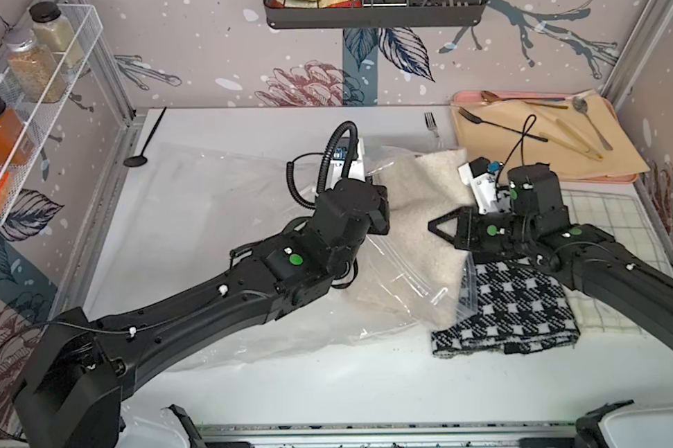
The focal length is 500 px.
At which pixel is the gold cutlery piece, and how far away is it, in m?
(567, 129), 1.185 m
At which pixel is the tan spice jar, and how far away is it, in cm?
(35, 71), 76.6 cm
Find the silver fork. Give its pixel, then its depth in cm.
(430, 122), 121.2 cm
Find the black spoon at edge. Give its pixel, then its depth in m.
(140, 160), 1.134 m
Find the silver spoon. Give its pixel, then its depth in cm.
(581, 104), 121.8 cm
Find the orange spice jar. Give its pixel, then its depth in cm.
(1, 127), 67.5 cm
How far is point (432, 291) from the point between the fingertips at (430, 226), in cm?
12.9
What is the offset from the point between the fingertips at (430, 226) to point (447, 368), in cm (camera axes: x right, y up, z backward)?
2.7, -23.9, 0.3
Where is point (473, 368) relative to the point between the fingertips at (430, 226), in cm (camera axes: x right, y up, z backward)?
7.0, -23.7, 0.7
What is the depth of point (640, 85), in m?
1.182
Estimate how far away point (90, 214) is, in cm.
111.4
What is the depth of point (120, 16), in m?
1.098
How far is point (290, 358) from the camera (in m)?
0.819
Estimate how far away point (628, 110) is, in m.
1.219
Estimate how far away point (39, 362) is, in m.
0.440
